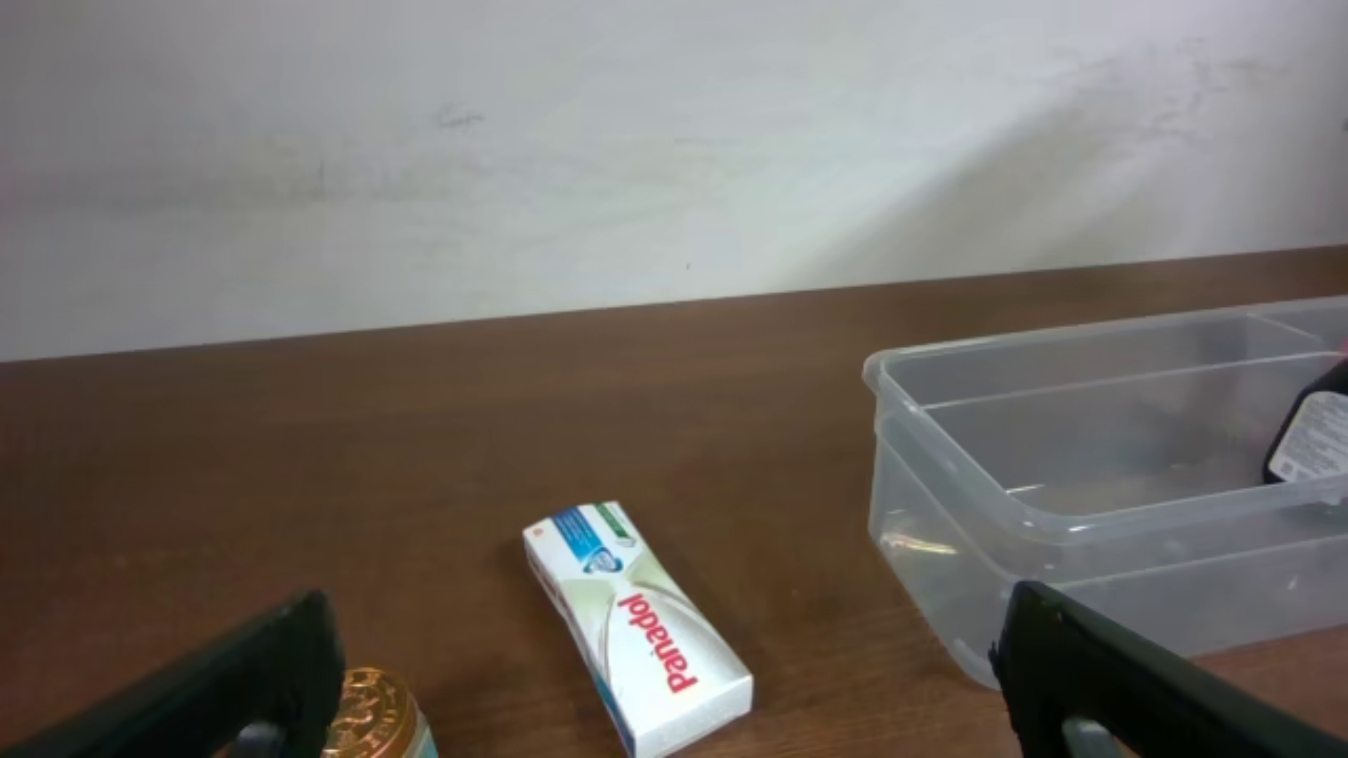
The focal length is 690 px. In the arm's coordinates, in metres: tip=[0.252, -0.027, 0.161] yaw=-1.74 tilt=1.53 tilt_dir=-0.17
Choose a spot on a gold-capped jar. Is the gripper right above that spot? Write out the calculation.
Gold-capped jar: at (375, 719)
Going straight down, the gripper lands: below the image
Offset right in the image ≈ -0.095 m
Offset up in the image ≈ 0.067 m
Image right, in the arm's axes = (cos(yaw), sin(yaw)) = (cos(-1.74), sin(-1.74)) = (-0.168, -0.986)
Image up, in the arm's axes = (-sin(yaw), cos(yaw)) = (0.986, -0.168)
Move = offset right × image right + offset up × image up = -0.095 × (-0.168, -0.986) + 0.067 × (0.986, -0.168) = (0.082, 0.082) m
Target = tip + move = (0.252, -0.027) + (0.082, 0.082) = (0.334, 0.055) m
Distance to move = √(0.082² + 0.082²) = 0.116 m
Lined up (within 0.02 m)? 0.116 ≥ 0.02, so no
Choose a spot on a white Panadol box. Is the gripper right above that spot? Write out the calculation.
White Panadol box: at (637, 624)
Going straight down, the gripper lands: below the image
Offset right in the image ≈ -0.017 m
Offset up in the image ≈ 0.127 m
Image right, in the arm's axes = (cos(yaw), sin(yaw)) = (cos(-1.74), sin(-1.74)) = (-0.168, -0.986)
Image up, in the arm's axes = (-sin(yaw), cos(yaw)) = (0.986, -0.168)
Move = offset right × image right + offset up × image up = -0.017 × (-0.168, -0.986) + 0.127 × (0.986, -0.168) = (0.128, -0.005) m
Target = tip + move = (0.252, -0.027) + (0.128, -0.005) = (0.380, -0.032) m
Distance to move = √(0.128² + (-0.005)²) = 0.128 m
Lined up (within 0.02 m)? 0.128 ≥ 0.02, so no
